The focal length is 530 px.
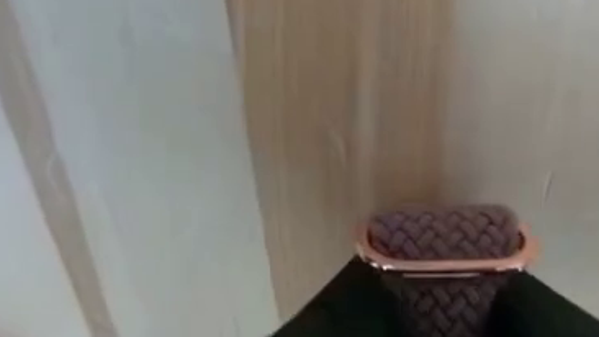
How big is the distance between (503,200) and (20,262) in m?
0.096

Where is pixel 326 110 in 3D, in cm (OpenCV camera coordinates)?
(0.5, -1.0, 9.2)

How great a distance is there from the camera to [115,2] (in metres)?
0.089

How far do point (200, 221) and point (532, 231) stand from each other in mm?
64

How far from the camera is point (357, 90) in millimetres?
90

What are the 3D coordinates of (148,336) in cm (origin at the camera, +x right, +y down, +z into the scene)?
(-3.2, 3.6, 12.0)

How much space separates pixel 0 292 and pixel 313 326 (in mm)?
81

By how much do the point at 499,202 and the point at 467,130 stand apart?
1.6 cm

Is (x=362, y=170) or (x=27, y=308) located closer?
(x=362, y=170)

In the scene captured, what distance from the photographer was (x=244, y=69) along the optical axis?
9.1 centimetres

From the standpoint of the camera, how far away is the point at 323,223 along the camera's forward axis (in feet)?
0.337

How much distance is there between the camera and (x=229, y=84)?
9.2 cm

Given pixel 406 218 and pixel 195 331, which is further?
pixel 195 331

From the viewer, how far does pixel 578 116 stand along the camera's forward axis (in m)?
0.087

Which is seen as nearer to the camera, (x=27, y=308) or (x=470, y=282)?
(x=470, y=282)

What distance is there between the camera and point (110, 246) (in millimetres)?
111

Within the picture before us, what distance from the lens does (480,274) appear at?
0.081 metres
